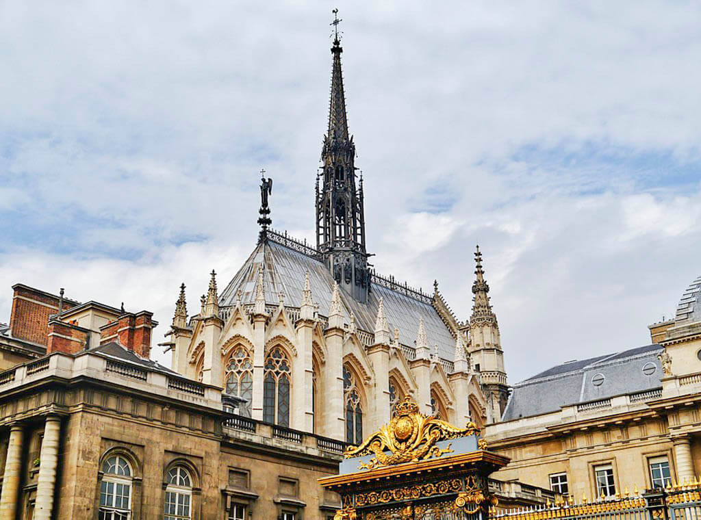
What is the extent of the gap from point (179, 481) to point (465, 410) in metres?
28.3

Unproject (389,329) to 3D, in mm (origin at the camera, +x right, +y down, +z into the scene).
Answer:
(2280, 4095, 50938)

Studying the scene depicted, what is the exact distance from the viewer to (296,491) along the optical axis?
1135 inches

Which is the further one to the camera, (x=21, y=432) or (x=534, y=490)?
(x=534, y=490)

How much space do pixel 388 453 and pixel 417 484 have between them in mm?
959

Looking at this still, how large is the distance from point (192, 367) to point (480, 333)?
21.5m

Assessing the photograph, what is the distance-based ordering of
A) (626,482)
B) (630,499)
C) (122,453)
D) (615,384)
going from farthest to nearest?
(615,384), (626,482), (122,453), (630,499)

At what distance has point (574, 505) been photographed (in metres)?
14.3

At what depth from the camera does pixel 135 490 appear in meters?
24.0

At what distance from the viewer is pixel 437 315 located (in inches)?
2450

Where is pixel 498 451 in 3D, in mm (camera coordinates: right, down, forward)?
(6150, 8006, 36031)

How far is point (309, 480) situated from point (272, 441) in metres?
1.98

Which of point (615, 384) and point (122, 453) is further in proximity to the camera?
point (615, 384)

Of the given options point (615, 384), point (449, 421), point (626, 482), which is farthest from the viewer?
point (449, 421)

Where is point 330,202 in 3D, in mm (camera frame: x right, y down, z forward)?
(-1320, -3735, 56469)

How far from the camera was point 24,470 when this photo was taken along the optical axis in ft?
79.8

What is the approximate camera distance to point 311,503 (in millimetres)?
28875

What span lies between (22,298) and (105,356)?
1030 centimetres

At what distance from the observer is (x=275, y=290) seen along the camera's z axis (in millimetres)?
47031

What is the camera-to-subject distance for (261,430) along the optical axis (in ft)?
94.0

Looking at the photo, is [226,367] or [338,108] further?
[338,108]

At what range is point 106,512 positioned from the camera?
2327cm

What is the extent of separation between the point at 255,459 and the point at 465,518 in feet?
49.4
